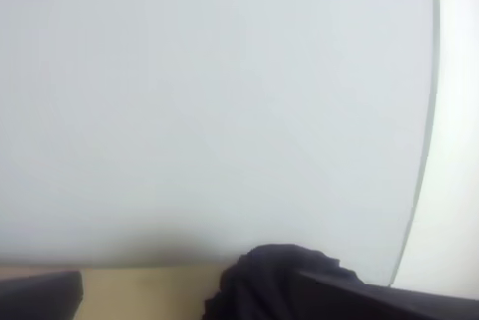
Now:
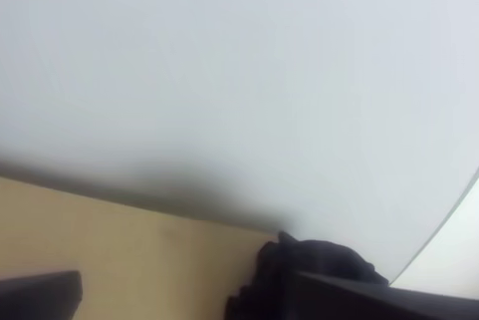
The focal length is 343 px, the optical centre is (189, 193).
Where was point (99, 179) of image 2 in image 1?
[88, 260]
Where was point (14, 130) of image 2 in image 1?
[9, 231]
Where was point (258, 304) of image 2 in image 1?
[220, 307]
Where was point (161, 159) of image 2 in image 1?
[134, 228]
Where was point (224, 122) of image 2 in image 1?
[173, 181]
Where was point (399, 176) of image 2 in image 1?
[348, 178]
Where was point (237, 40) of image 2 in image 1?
[160, 111]
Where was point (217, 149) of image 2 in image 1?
[176, 206]
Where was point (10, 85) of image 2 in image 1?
out of view
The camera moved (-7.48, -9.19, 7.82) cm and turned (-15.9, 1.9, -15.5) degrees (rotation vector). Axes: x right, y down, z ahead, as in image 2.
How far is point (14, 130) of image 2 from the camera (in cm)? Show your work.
Same point in image 1: (9, 231)
Lens distortion: too large to triangulate
Depth ≈ 56.3 cm
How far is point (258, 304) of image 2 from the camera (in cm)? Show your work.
Same point in image 1: (220, 307)
Lens distortion: too large to triangulate
Depth ≈ 35.7 cm
